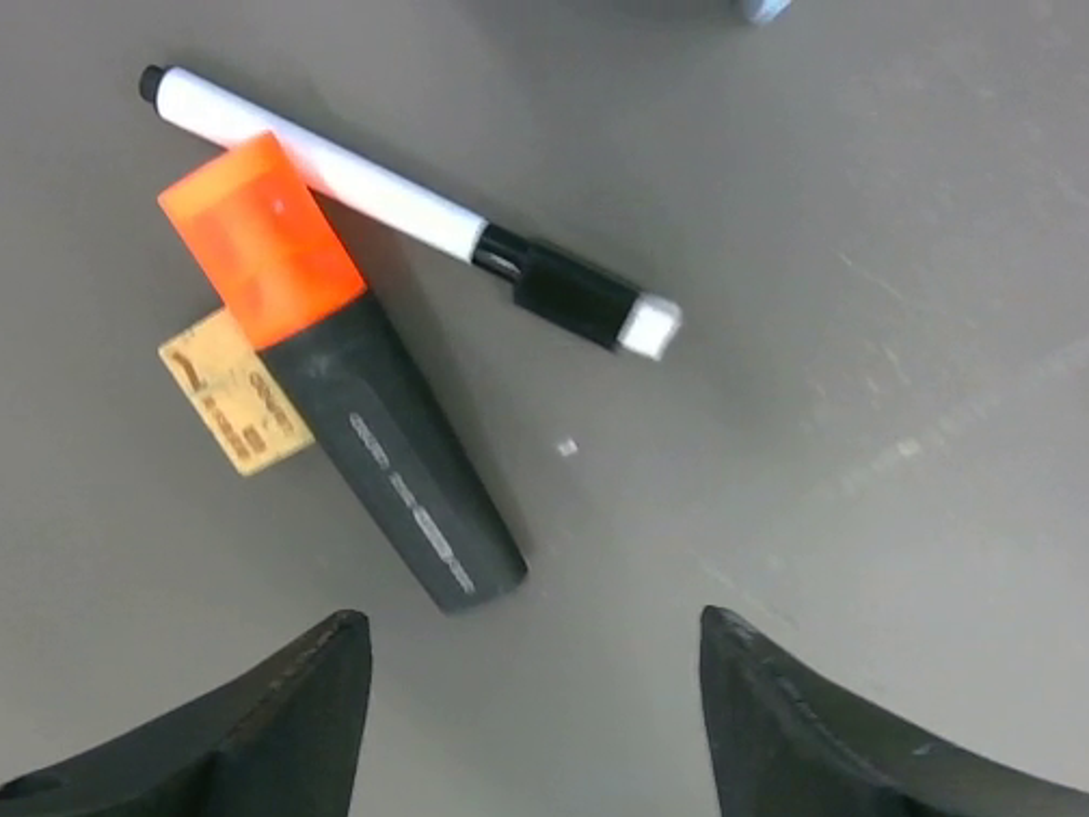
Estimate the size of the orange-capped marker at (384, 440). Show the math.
Real size ≈ 10.3 cm
Opposite edges: (212, 160), (483, 600)
Size in the image = √((483 − 212)² + (600 − 160)²) = 517 px
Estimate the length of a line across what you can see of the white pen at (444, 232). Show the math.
Real size ≈ 11.4 cm
Opposite edges: (141, 87), (671, 341)
Size in the image = √((671 − 141)² + (341 − 87)²) = 588 px
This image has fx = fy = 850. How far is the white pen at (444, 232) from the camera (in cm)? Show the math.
Depth = focal length × real size / size in the image = 850 × 11.4 / 588 = 16.5 cm
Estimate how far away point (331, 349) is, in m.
0.164
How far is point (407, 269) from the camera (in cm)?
17.3
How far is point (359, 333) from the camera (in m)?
0.164
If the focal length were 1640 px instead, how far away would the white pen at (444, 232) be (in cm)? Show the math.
Depth = focal length × real size / size in the image = 1640 × 11.4 / 588 = 31.8 cm
